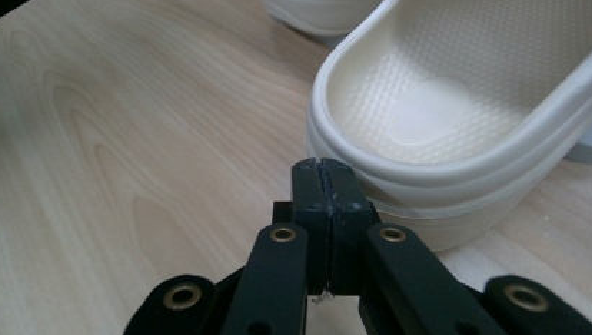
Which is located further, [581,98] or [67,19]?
[67,19]

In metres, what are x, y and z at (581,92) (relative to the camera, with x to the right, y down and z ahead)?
(0.076, -0.020, 0.082)

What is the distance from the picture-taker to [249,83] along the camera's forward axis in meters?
0.21

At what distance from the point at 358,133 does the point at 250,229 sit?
0.07 metres

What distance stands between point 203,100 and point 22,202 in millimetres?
131

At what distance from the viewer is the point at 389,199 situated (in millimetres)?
97

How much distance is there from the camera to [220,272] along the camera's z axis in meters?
0.15

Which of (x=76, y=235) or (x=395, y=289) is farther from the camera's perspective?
(x=76, y=235)

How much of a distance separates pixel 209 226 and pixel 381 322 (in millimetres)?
116

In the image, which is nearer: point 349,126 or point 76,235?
point 349,126

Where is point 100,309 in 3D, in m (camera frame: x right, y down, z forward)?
(-0.096, 0.070, 0.150)

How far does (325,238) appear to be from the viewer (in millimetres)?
79

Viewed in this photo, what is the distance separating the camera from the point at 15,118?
239 millimetres

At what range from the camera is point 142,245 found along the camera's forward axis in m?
0.16

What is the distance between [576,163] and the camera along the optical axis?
0.473 ft

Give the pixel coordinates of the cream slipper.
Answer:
(448, 119)

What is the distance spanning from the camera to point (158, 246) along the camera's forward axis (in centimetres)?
16.2

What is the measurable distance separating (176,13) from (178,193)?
182 mm
